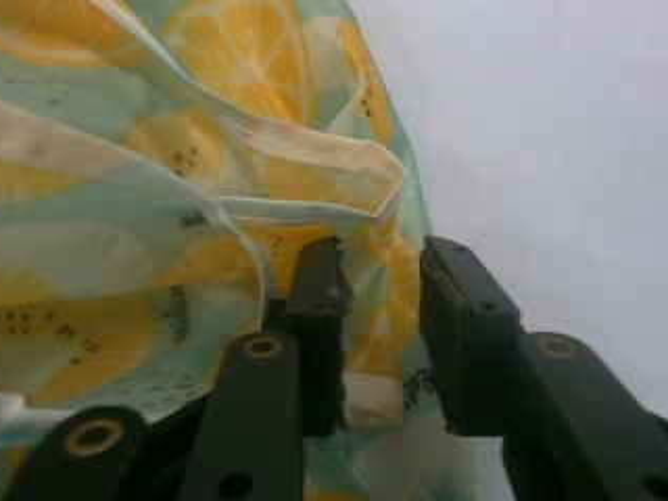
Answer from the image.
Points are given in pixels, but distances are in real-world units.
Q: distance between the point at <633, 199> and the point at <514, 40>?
0.060 meters.
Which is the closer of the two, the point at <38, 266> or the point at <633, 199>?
The point at <38, 266>.
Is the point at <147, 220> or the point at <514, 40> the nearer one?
The point at <147, 220>.
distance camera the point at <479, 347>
0.071 meters.
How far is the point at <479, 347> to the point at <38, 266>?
0.087 meters.
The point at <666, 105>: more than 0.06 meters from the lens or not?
Yes.
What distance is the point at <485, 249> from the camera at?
0.126 meters.
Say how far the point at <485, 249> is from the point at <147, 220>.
0.087 meters.
